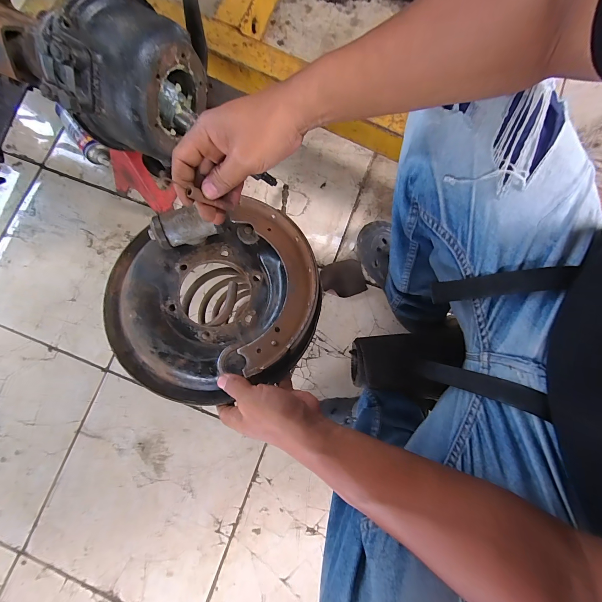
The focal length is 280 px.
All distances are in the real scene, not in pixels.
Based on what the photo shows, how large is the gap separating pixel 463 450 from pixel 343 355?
363 mm

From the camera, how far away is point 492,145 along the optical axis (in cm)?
28.2

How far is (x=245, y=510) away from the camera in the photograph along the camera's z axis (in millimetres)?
606

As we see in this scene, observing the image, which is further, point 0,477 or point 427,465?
point 0,477

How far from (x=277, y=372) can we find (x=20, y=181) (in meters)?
0.877

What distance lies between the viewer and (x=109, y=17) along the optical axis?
0.338 m

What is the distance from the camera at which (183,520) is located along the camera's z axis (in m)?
0.606

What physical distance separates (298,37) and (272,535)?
125.4 cm

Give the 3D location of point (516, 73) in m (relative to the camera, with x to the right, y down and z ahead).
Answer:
(0.178, -0.187, 0.235)

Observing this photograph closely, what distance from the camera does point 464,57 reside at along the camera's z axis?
22.6 centimetres

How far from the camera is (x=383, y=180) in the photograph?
730 millimetres

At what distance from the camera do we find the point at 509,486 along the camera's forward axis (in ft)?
0.911

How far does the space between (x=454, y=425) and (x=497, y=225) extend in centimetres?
23.0

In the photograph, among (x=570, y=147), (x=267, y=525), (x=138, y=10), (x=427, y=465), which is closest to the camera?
(x=427, y=465)

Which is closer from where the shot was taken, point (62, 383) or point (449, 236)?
point (449, 236)

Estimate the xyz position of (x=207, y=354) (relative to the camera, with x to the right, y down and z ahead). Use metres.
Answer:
(-0.115, 0.066, 0.352)

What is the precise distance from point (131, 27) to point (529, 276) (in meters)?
0.535

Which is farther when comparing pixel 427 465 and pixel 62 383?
pixel 62 383

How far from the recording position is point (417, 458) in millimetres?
260

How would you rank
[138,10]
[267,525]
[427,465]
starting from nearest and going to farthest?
[427,465]
[138,10]
[267,525]

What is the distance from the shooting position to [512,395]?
296 millimetres

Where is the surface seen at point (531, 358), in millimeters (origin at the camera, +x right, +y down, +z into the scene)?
(239, 59, 295)

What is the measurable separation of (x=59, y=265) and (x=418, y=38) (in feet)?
2.770
